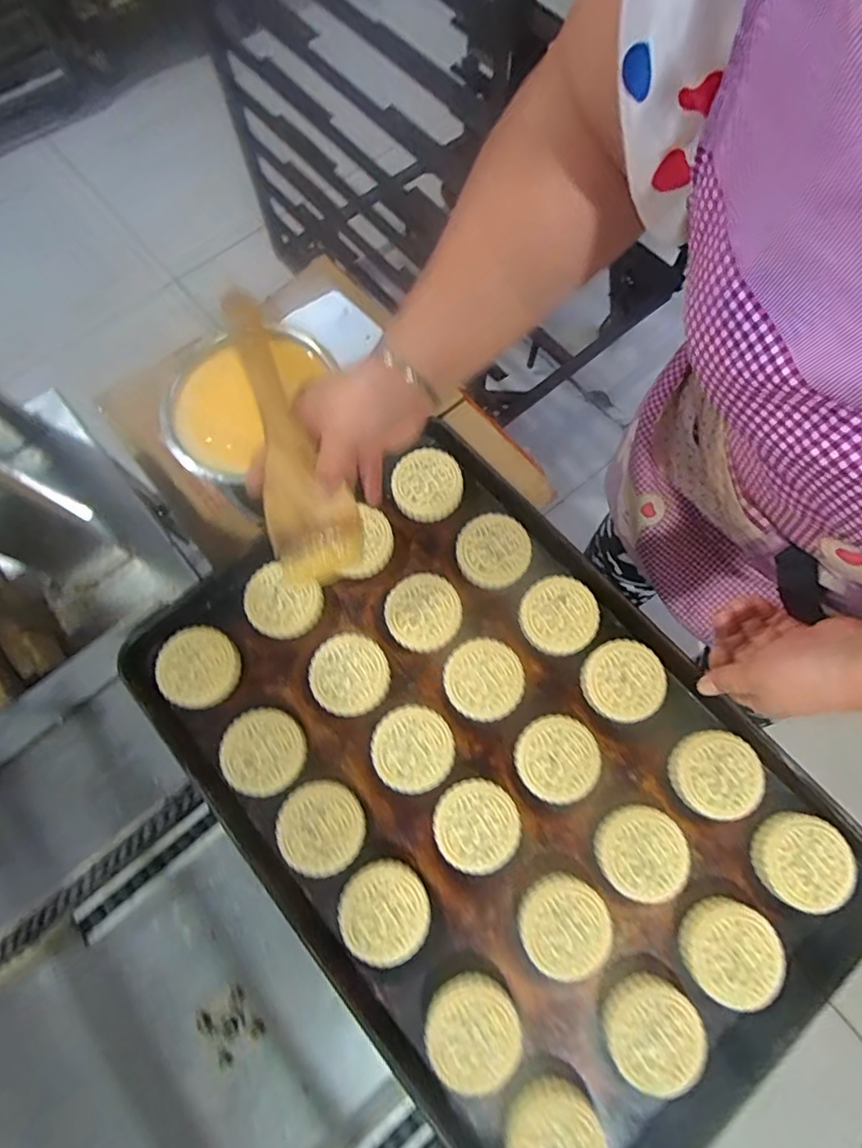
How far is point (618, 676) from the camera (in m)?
0.49
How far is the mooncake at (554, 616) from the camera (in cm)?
52.4
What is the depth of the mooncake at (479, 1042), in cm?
42.6
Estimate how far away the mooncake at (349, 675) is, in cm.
51.6
